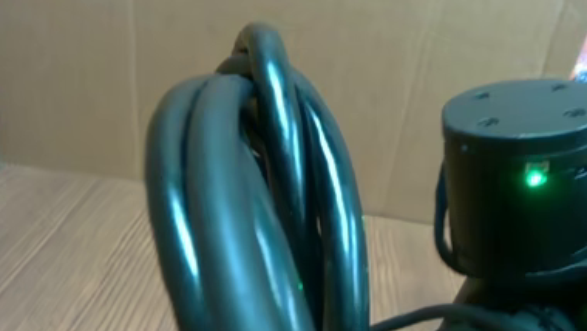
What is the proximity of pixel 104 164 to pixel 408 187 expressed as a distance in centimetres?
46.1

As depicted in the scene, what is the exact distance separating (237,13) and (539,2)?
1.251 ft

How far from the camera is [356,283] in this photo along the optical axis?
7.8cm

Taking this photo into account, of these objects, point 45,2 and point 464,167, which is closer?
point 464,167

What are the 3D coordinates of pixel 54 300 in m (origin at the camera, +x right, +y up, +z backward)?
(-0.255, -0.147, -0.561)

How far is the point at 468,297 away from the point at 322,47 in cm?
53.6

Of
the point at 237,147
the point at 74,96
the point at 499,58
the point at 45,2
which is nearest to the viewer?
the point at 237,147

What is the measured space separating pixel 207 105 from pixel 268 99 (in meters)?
0.013

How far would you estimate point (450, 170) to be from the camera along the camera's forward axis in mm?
170

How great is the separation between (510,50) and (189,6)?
417mm

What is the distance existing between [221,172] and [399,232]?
71.1 centimetres

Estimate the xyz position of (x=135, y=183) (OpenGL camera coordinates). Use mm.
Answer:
(-238, -29, -799)

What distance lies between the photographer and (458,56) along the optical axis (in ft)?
2.150

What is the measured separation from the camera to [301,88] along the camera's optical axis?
88 mm

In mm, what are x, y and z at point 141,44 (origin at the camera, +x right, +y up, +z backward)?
(-196, 157, -703)

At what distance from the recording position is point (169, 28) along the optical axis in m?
0.689

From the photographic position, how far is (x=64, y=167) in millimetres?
806

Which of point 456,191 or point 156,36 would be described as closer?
point 456,191

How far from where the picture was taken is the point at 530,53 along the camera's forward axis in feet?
2.100

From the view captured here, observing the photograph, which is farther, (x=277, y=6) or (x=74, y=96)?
(x=74, y=96)

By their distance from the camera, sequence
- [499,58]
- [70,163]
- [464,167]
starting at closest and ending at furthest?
[464,167], [499,58], [70,163]

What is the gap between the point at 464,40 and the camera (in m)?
0.646

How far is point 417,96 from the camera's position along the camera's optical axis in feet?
2.254
